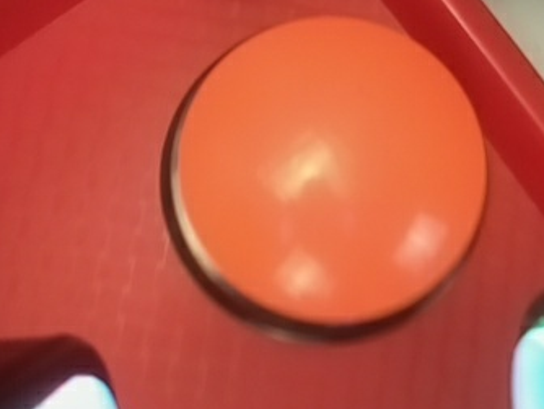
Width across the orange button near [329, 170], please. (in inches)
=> 2.9 in
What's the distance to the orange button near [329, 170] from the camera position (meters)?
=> 0.120 m
